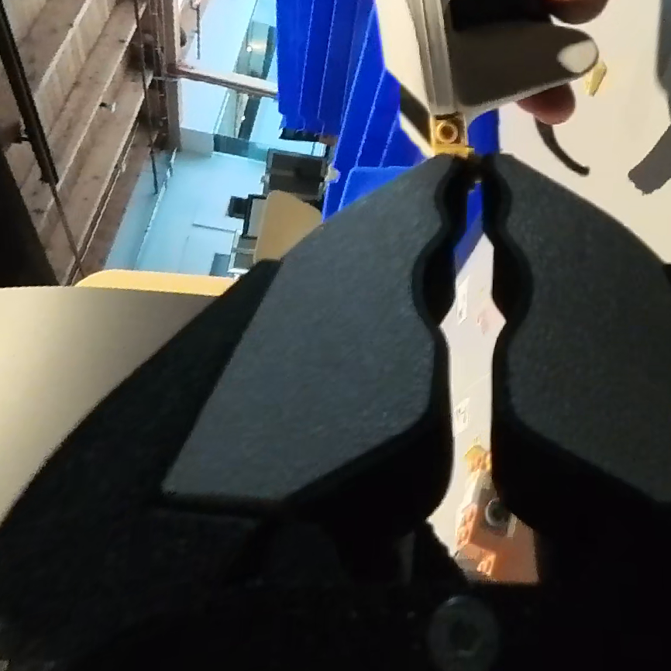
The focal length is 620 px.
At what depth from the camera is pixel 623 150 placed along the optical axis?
0.804 feet

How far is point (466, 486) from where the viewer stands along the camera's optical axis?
386 millimetres

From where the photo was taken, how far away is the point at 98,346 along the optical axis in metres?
0.819

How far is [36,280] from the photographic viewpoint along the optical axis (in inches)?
186.27

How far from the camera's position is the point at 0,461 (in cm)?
80.6

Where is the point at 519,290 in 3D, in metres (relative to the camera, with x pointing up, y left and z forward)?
(0.007, -0.028, 0.089)

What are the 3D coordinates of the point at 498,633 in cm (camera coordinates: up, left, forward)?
(-2.3, -1.4, 5.4)

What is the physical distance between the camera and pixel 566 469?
66 mm

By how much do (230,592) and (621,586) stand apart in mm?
35

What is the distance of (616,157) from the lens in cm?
25.1

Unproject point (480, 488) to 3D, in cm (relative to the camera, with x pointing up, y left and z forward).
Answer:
(-6.6, -7.0, 29.3)

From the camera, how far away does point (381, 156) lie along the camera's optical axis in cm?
68.7

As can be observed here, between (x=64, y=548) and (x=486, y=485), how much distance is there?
24.7 centimetres

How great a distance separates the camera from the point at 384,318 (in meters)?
0.086
